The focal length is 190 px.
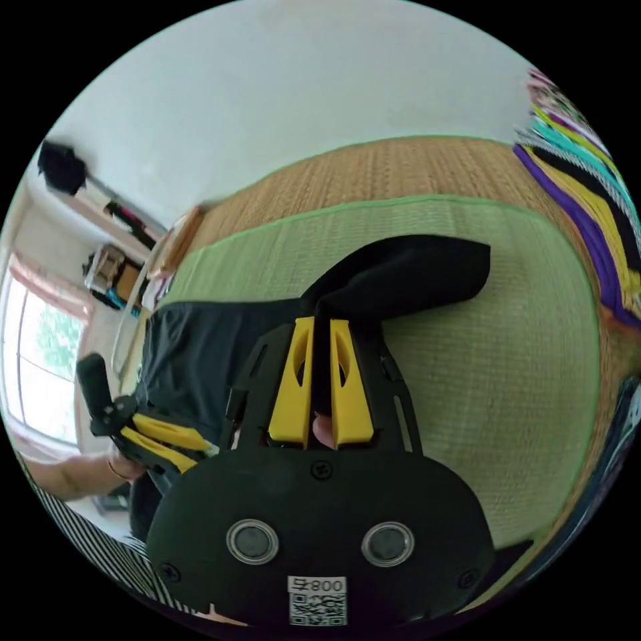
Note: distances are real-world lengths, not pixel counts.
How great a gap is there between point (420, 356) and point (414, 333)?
31 mm

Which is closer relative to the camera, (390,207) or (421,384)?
(421,384)

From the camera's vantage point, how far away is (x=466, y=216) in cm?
23.5

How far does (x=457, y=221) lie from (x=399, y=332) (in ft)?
0.737

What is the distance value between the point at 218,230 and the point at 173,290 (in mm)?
339

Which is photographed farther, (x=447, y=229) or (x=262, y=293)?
(x=262, y=293)

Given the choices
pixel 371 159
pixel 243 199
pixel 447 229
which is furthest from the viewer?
pixel 243 199

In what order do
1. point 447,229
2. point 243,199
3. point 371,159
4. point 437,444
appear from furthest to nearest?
point 243,199
point 371,159
point 447,229
point 437,444

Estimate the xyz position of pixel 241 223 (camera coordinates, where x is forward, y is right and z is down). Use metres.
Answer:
(0.563, -0.287, -0.356)

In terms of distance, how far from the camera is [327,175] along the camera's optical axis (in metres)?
0.436

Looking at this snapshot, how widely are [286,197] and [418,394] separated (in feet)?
1.952

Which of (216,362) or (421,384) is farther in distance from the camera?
(216,362)

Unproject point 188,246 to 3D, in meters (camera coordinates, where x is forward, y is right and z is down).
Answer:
(0.804, -0.726, -0.424)

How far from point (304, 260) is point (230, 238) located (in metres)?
0.384

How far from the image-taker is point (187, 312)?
52.7cm

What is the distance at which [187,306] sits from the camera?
21.26 inches

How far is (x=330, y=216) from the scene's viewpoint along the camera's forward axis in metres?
0.371

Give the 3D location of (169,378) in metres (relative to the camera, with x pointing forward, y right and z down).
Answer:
(0.459, -0.482, 0.164)

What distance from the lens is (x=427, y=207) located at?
0.897 ft

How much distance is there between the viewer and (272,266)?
40.3 cm

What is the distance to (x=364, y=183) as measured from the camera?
0.363 metres

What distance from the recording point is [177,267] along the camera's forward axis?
0.770 meters

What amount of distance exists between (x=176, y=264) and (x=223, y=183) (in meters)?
0.474
